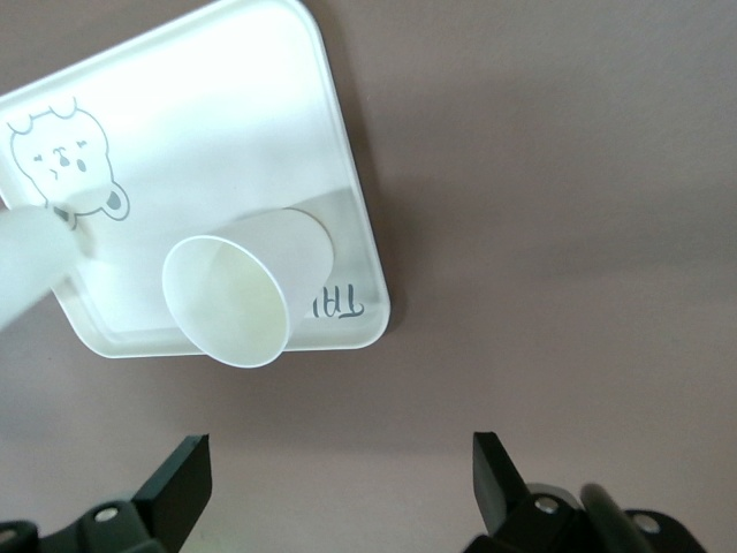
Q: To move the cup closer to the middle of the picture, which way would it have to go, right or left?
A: Right
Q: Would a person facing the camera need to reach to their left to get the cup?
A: No
